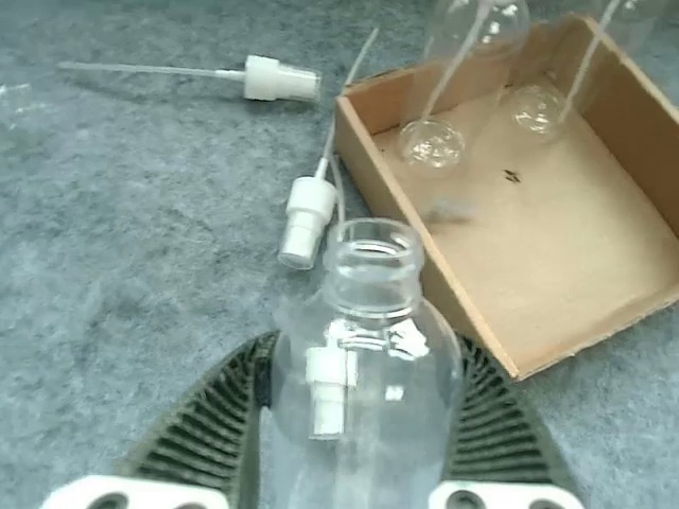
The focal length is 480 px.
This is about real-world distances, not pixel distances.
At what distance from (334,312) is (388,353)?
0.62 inches

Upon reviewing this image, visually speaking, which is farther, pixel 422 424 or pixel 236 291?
pixel 236 291

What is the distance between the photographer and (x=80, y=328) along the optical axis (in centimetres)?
22.1

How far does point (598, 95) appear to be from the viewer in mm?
277

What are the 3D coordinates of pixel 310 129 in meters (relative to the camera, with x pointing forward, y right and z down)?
(0.278, -0.024, -0.073)

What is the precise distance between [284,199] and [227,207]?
30 mm

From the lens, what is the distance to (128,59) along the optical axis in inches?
11.43

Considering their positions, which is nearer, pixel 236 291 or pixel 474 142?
pixel 236 291

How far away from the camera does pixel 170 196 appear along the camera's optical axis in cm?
25.3

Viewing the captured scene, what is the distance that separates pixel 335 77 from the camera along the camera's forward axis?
0.296 m

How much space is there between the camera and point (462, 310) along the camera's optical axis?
19.2cm

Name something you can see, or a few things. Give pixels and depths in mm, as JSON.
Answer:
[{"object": "held bottle", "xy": [366, 270], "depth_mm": 109}]

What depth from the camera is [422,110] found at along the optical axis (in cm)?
26.9

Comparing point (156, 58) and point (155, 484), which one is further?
point (156, 58)

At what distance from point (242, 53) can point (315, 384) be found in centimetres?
25.4

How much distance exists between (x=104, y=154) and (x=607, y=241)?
27.6 cm

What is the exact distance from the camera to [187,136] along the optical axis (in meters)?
0.270

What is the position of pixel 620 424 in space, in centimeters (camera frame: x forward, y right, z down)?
(21.9, 12.2, 7.7)
